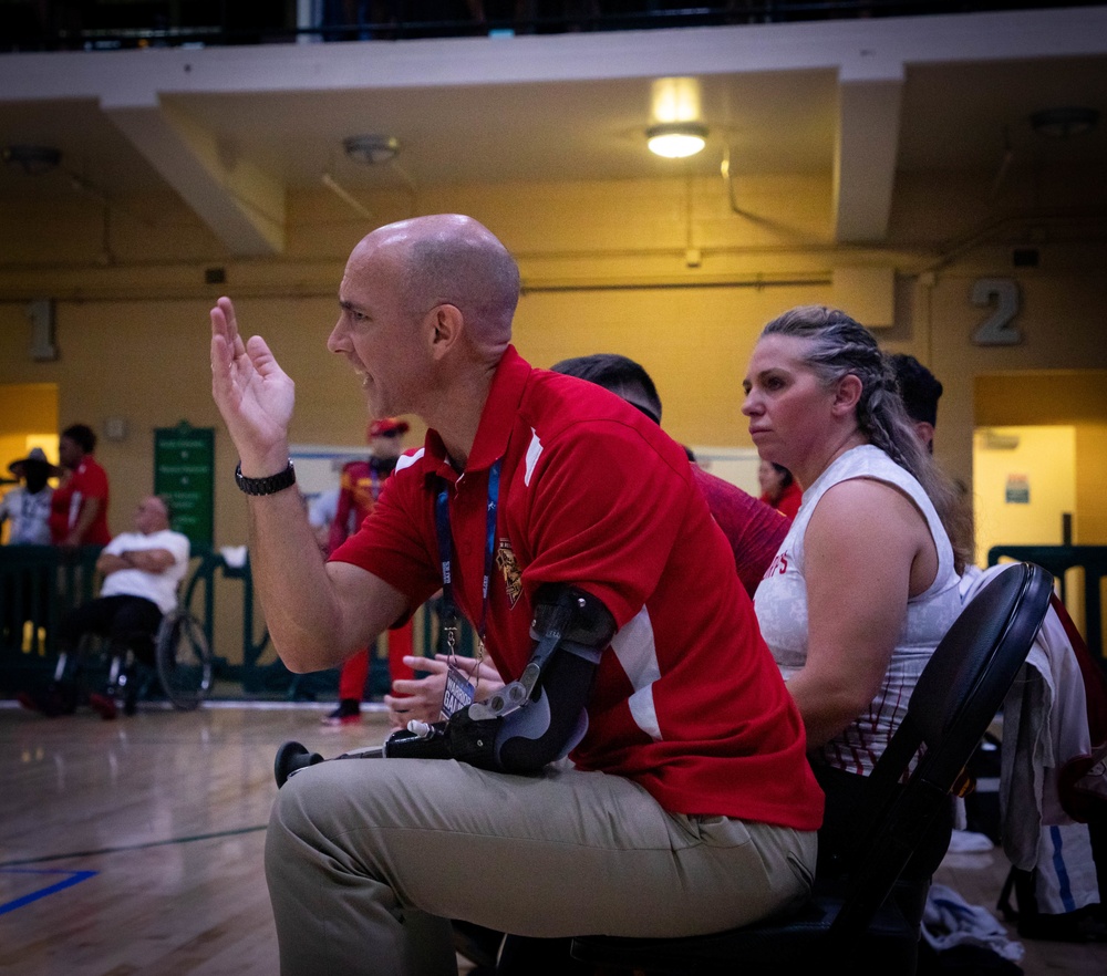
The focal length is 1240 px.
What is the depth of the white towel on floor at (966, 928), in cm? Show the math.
Endpoints: (921, 932), (1023, 948)
True span ~ 25.5 cm
Apparent span = sqrt((1023 - 921)**2 + (948 - 932)**2) = 103 px
Distance from the camera = focal length * true span / apparent span = 1240 * 25.5 / 103 = 307.0 cm
